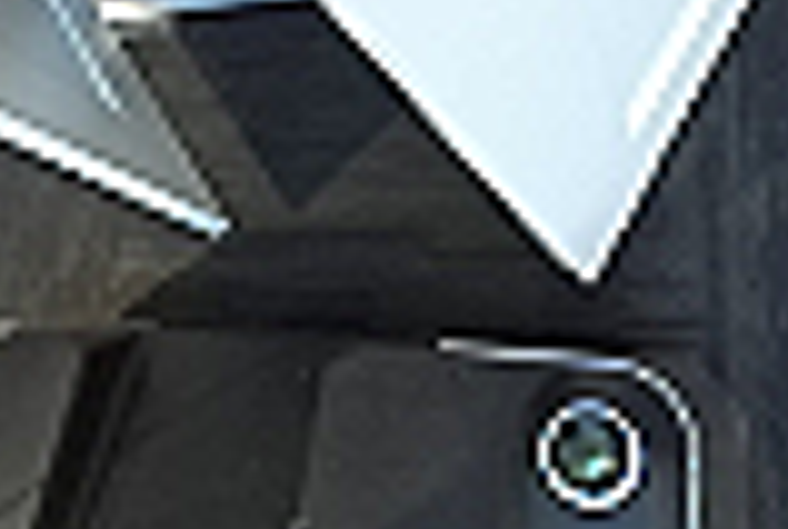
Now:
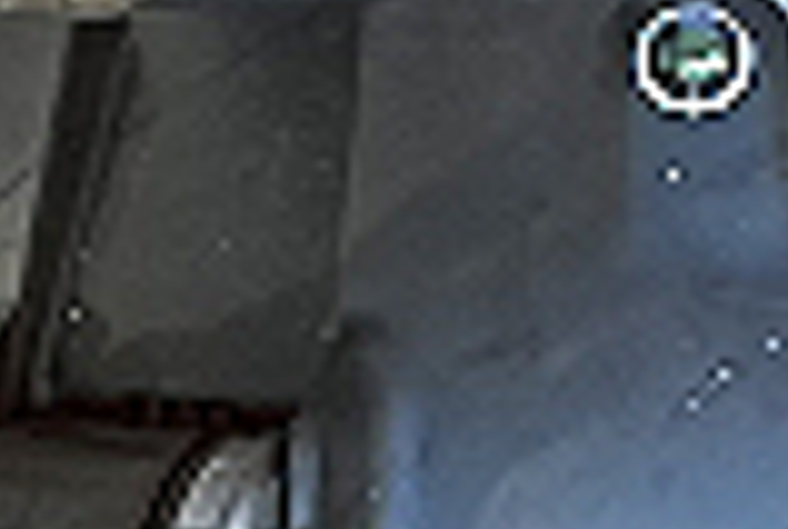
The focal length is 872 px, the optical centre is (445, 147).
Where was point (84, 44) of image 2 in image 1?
[95, 366]
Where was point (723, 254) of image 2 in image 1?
out of view
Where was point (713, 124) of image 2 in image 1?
[601, 523]
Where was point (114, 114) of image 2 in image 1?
[115, 428]
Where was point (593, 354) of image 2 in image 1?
out of view
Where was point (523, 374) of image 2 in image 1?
out of view
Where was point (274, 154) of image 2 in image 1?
[242, 485]
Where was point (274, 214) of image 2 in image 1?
out of view
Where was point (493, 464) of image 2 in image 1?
out of view
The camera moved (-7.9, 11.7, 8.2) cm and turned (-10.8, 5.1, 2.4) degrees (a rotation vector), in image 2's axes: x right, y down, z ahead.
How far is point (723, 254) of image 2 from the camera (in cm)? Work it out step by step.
Match in image 1: out of view, so can't triangulate
Depth by eye ≈ 40.4 cm
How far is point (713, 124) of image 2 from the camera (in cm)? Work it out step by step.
Match in image 1: (601, 523)
Lens distortion: small
Without the rotation = (601, 523) rotated by (10.8, -5.1, -2.4) degrees = (526, 333)
Parallax in y = 333 - 124 = 209 px
Pixels from centre = 333 - 147 = 186 px
Depth = (focal length × move down - pixels from centre × move ahead) / parallax = (872 × 11.7 - 186 × 8.2) / 209 = (10202.4 - 1525.2) / 209 = 8677.2 / 209 = 41.5 cm
